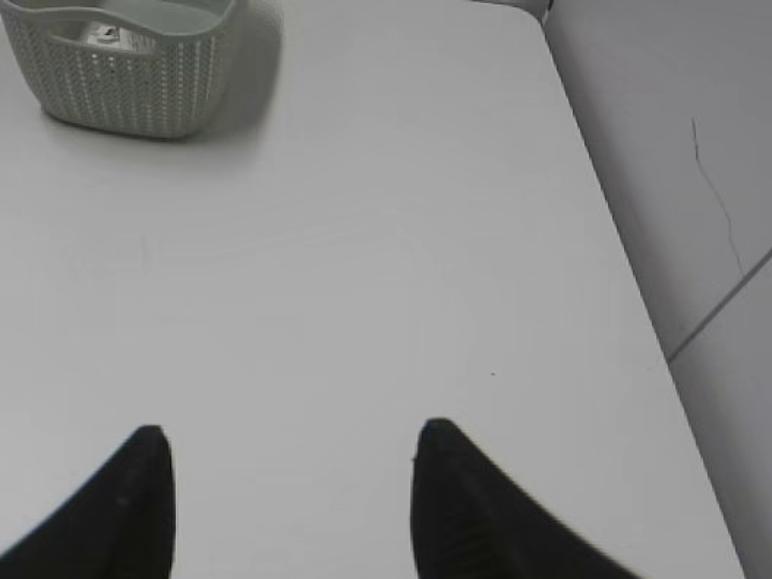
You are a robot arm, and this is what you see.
Wrist image vertical direction from the gripper axis for the basket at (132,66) ... up
TCP lateral offset to the basket ... 96 mm left
TCP to the basket along tool axis ... 374 mm
